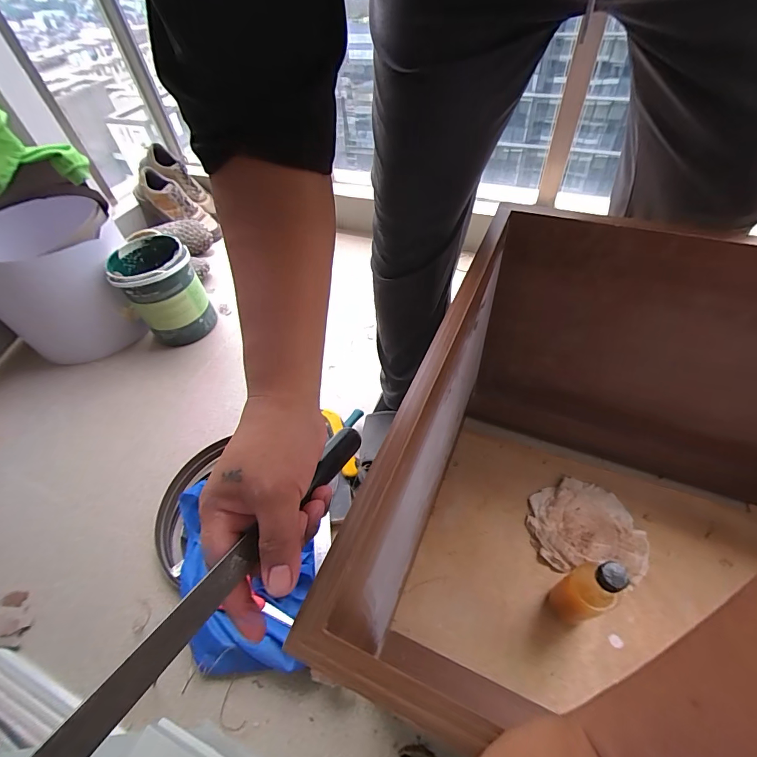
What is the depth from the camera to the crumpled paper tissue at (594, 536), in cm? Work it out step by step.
Opposite edges: (529, 534), (646, 534)
Real size across the line of sight ≈ 19.8 cm
Apparent size = 646 - 529 = 117 px
Focal length ≈ 390 px
Distance from the camera = focal length · real size / apparent size = 390 · 19.8 / 117 = 66.0 cm
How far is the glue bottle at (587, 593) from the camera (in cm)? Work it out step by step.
Opposite edges: (555, 615), (622, 566)
Real size across the line of sight ≈ 11.2 cm
Apparent size = √((622 - 555)² + (615 - 566)²) = 83 px
Distance from the camera = focal length · real size / apparent size = 390 · 11.2 / 83 = 52.6 cm
